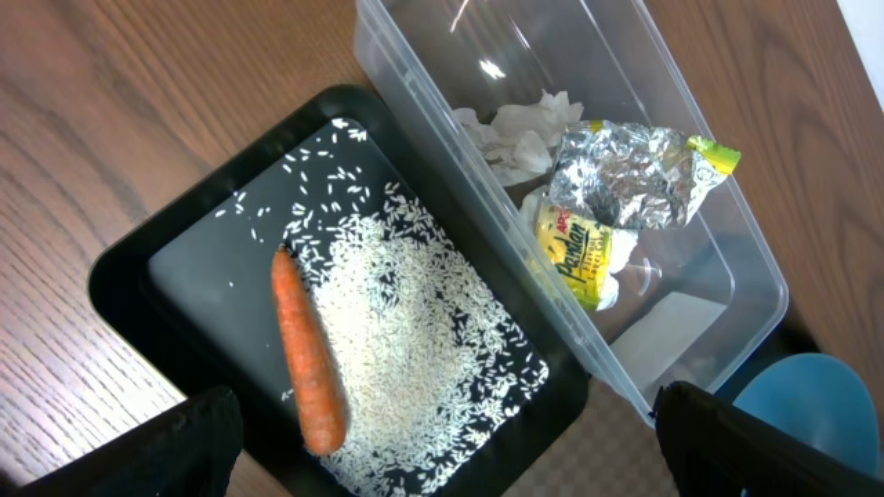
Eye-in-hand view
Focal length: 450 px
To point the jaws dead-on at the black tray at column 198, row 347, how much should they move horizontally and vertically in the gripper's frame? left 15.2cm, down 10.3cm
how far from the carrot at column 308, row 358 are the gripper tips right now 19.8cm
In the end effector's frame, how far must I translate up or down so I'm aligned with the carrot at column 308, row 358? down 10.7cm
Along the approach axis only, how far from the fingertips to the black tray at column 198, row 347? 14.9cm
